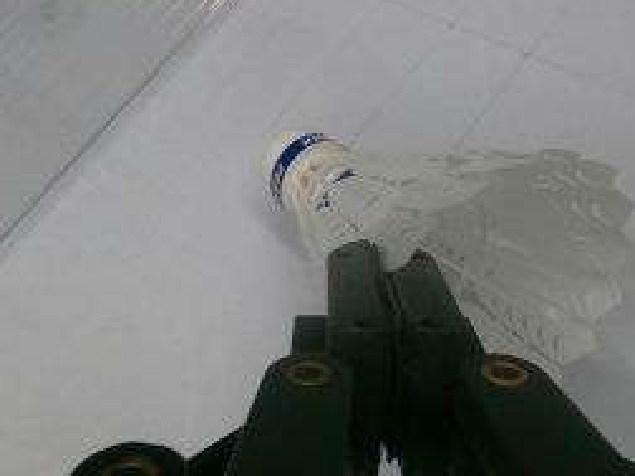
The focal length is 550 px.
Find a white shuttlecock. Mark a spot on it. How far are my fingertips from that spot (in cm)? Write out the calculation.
Where the fingertips would meet: pixel (375, 306), depth ≈ 11.2 cm
White shuttlecock: pixel (454, 225), depth ≈ 12.6 cm
Ahead = object depth − fingertip depth = 12.6 − 11.2 = 1.4 cm
Right of the fingertips ≈ 1.9 cm
Down from the fingertips ≈ -1.8 cm
Distance = √(ahead² + right² + down²) = √(1.4² + 1.9² + (-1.8)²) = 3.0 cm
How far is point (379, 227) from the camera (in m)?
0.121
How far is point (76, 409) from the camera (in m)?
0.174
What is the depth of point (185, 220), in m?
0.190
